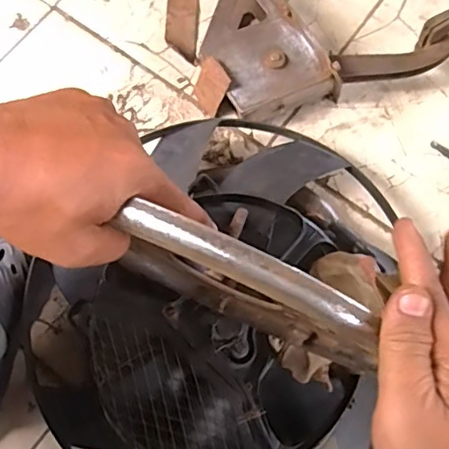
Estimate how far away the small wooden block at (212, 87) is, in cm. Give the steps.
Edges: (220, 63), (199, 108)
True span ≈ 7.1 cm
Span in the image = √((220 − 199)² + (108 − 63)²) = 50 px
Focal length ≈ 530 px
Depth = focal length × true span / span in the image = 530 × 7.1 / 50 = 75.3 cm
